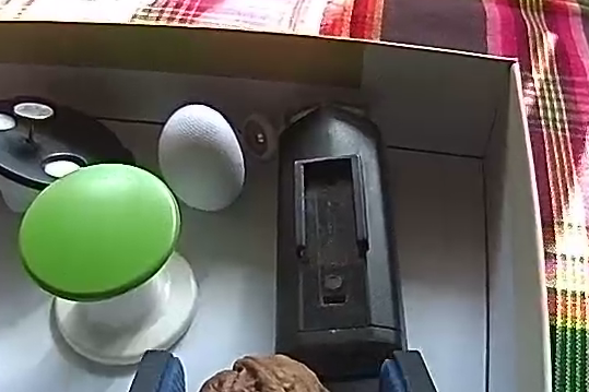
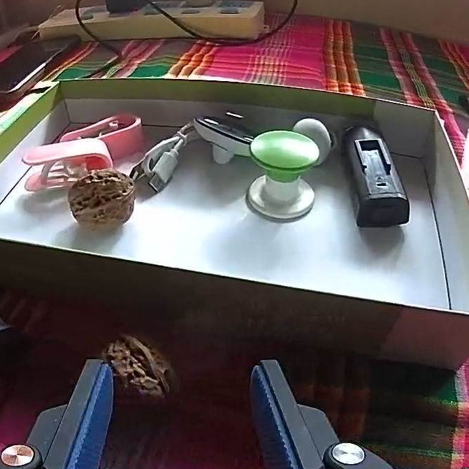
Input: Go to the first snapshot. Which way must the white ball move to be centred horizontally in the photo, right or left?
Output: right
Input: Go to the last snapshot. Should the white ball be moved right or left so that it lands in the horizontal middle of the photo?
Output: left
